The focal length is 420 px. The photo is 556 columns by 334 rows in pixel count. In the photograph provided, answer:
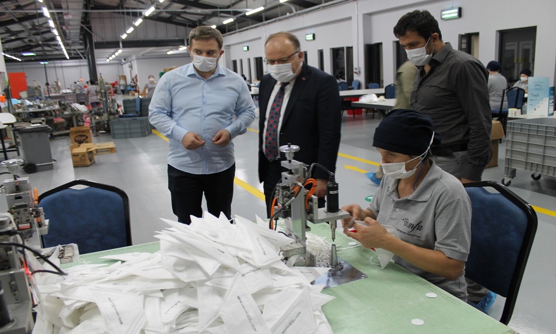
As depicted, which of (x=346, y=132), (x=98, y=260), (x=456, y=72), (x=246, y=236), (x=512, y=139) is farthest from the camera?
(x=346, y=132)

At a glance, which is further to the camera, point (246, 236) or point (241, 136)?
point (241, 136)

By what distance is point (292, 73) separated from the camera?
87.7 inches

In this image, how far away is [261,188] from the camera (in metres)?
4.94

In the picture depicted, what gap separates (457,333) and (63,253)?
1365 millimetres

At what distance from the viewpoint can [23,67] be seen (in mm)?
31109

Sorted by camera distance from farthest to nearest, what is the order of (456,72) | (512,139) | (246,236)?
(512,139), (456,72), (246,236)

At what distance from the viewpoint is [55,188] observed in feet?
6.90

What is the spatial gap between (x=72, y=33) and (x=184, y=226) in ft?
65.5

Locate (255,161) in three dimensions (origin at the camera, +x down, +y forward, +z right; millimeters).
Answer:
(-89, 6406, -344)

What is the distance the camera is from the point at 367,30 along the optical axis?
12141 millimetres

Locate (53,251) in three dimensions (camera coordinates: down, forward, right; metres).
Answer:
(0.31, 1.55, -0.83)

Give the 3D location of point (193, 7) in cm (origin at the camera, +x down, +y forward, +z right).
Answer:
(-654, 1720, -348)

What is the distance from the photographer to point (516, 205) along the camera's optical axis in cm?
155

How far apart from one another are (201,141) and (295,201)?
0.98 m

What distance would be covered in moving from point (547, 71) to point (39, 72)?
3396 cm

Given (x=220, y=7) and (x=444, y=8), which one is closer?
(x=444, y=8)

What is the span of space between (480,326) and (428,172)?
548 millimetres

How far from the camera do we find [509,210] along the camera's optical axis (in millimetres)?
1553

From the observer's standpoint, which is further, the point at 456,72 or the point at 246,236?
the point at 456,72

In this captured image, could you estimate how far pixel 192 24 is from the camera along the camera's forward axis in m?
22.3

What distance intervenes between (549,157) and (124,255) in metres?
4.05

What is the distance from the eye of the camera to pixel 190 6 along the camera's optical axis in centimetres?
1731
